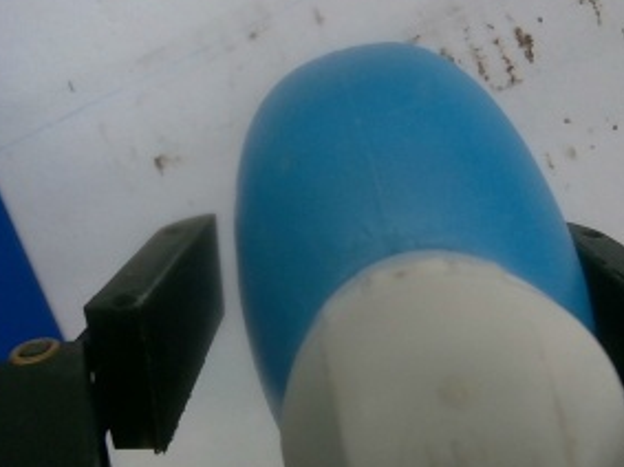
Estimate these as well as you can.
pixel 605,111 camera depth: 212 millimeters
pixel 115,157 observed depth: 240 millimeters
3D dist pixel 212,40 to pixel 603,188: 196 millimeters
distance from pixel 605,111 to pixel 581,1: 50 millimeters
